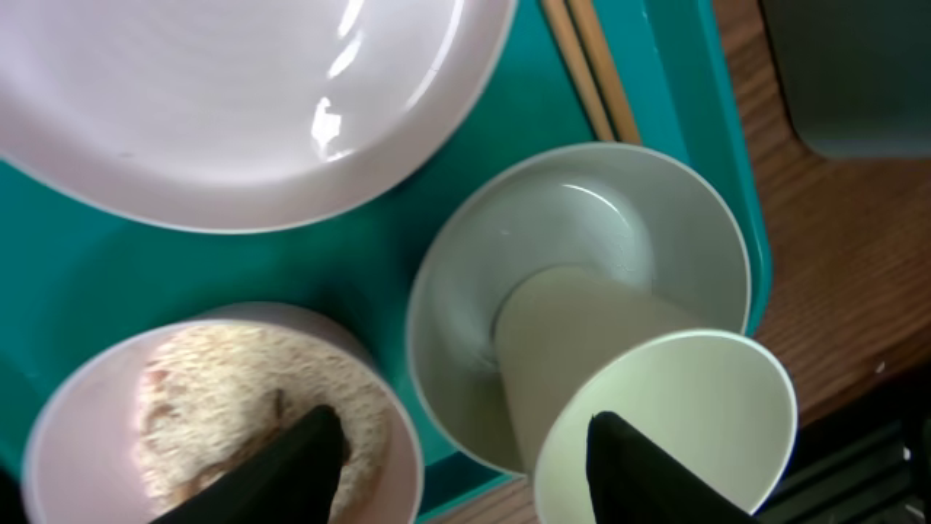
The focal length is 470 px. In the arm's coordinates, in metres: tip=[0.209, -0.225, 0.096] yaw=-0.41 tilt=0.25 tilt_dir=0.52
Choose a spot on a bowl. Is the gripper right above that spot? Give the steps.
Bowl: at (82, 485)
Where the gripper would land: (432, 311)
Offset right in the picture ≈ -0.120 m
Offset up in the picture ≈ -0.058 m
Picture right, in the arm's axes = (cos(yaw), sin(yaw)) = (cos(-0.41), sin(-0.41)) = (0.917, -0.399)
Picture up, in the arm's axes = (-sin(yaw), cos(yaw)) = (0.399, 0.917)
Move = offset right * picture right + offset up * picture up = -0.120 * (0.917, -0.399) + (-0.058) * (0.399, 0.917) = (-0.133, -0.005) m
Goal = tip + move = (0.209, -0.225) + (-0.133, -0.005) = (0.076, -0.230) m
Distance to move = sqrt((-0.133)^2 + (-0.005)^2) = 0.133 m
Lined up (within 0.02 m)? 0.133 >= 0.02, so no
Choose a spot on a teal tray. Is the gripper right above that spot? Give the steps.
Teal tray: at (105, 275)
Where the gripper would land: (432, 311)
Offset right in the picture ≈ -0.119 m
Offset up in the picture ≈ 0.007 m
Picture right, in the arm's axes = (cos(yaw), sin(yaw)) = (cos(-0.41), sin(-0.41)) = (0.917, -0.399)
Picture up, in the arm's axes = (-sin(yaw), cos(yaw)) = (0.399, 0.917)
Move = offset right * picture right + offset up * picture up = -0.119 * (0.917, -0.399) + 0.007 * (0.399, 0.917) = (-0.106, 0.054) m
Goal = tip + move = (0.209, -0.225) + (-0.106, 0.054) = (0.103, -0.171) m
Distance to move = sqrt((-0.106)^2 + 0.054^2) = 0.119 m
Lined up (within 0.02 m)? 0.119 >= 0.02, so no
